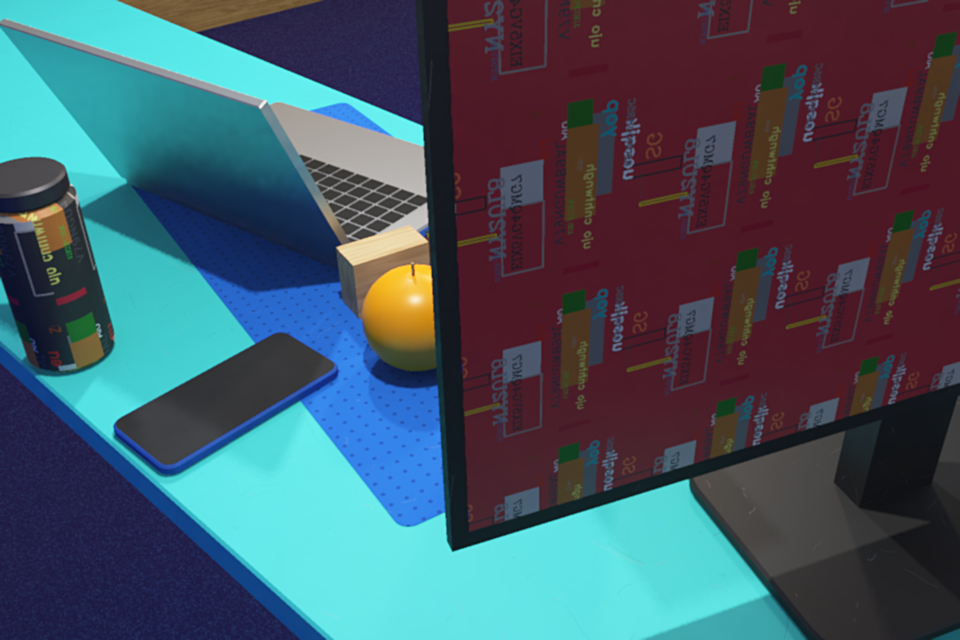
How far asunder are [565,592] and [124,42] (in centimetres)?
106.3

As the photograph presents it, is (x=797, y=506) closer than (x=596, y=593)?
No

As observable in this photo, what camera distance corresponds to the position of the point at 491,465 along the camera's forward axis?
0.49 meters

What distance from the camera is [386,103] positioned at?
3.28m

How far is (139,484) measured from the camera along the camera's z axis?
71.8cm

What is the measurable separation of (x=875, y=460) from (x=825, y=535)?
0.05m

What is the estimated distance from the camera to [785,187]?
46.7 cm

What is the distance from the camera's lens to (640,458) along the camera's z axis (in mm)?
528

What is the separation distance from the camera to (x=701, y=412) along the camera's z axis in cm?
52.7

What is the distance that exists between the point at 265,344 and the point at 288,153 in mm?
146

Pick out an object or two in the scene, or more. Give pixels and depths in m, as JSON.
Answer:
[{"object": "jar", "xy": [50, 267], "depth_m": 0.738}, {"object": "laptop", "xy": [234, 150], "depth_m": 0.817}]

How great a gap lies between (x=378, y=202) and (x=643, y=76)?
58.9 cm

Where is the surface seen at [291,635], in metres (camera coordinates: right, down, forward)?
(-0.289, 0.483, 1.612)

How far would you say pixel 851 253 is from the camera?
1.659 feet

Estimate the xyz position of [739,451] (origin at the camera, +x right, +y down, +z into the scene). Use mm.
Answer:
(137, 69, 556)

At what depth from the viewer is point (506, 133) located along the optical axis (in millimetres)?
399

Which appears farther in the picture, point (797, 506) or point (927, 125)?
point (797, 506)
